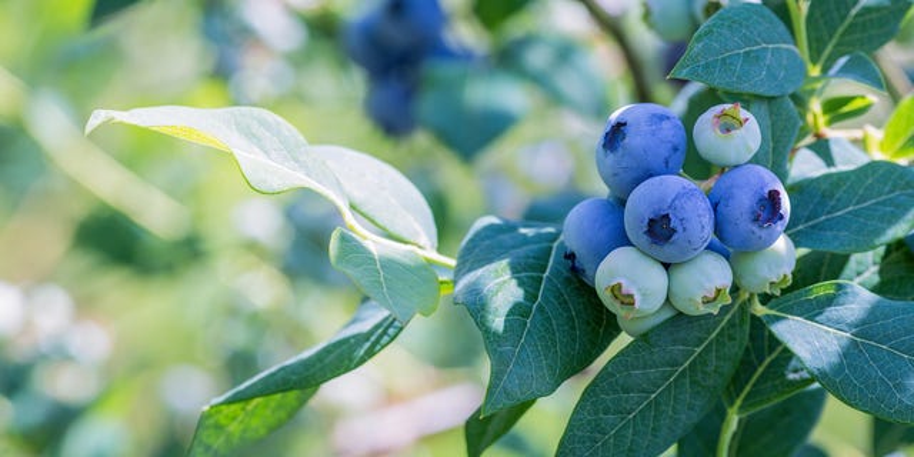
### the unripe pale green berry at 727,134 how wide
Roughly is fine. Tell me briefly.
Looks like 0.01 m.

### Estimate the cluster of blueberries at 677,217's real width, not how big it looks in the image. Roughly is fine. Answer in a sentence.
That'd be about 0.04 m.

